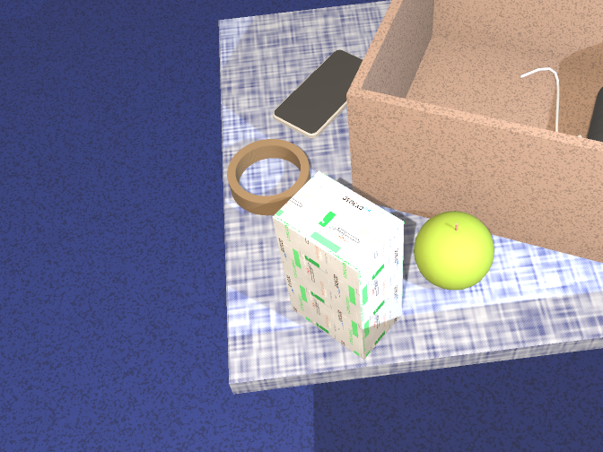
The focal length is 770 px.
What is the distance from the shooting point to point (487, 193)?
78.7 centimetres

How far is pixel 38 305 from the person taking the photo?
192.6cm

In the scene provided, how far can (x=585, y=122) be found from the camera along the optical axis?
0.92 m

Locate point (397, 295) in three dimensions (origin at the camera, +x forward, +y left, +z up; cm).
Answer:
(75.1, -9.5, -6.8)

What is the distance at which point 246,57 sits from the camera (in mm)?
1040

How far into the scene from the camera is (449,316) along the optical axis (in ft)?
2.59

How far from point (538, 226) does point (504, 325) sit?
111mm

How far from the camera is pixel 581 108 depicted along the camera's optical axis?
0.93m

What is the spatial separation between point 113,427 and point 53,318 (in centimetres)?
33.8

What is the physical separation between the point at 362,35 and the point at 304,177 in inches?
10.73

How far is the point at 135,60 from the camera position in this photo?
240.6 cm

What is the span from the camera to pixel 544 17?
0.94 m

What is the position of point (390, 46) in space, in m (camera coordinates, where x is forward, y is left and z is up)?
(0.823, -0.096, 0.193)

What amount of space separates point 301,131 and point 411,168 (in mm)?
193

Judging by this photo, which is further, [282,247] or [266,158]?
[266,158]

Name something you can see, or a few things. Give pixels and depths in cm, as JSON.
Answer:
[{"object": "phone", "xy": [319, 95], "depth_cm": 97.6}]
